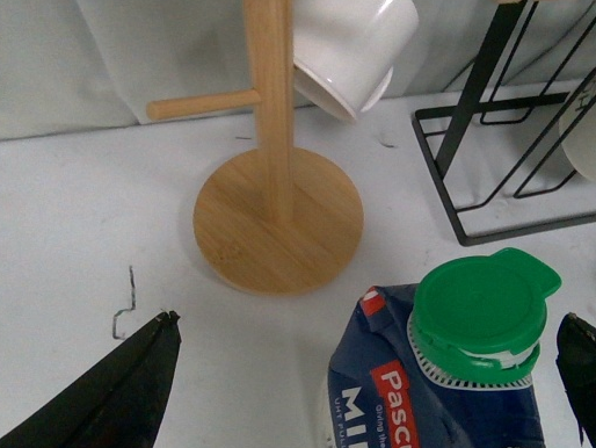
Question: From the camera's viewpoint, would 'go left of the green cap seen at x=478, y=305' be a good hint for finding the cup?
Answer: Yes

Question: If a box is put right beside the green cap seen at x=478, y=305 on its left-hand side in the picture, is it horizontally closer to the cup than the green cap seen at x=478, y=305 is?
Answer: Yes

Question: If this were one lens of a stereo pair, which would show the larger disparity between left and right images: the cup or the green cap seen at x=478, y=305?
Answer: The green cap

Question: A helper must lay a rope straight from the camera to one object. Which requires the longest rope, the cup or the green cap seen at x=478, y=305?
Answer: The cup

